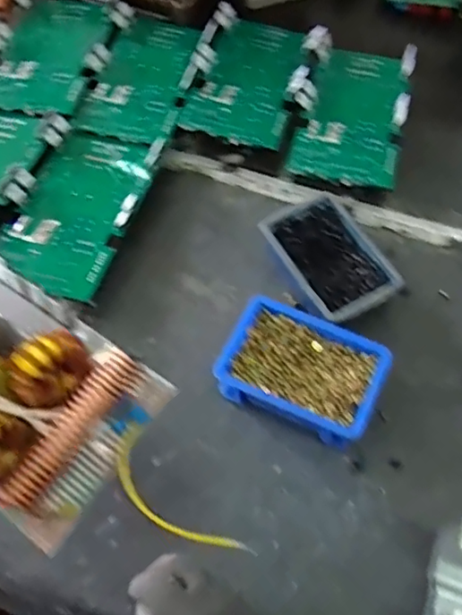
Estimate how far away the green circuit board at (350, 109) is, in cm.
74.2
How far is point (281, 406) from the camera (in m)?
0.543
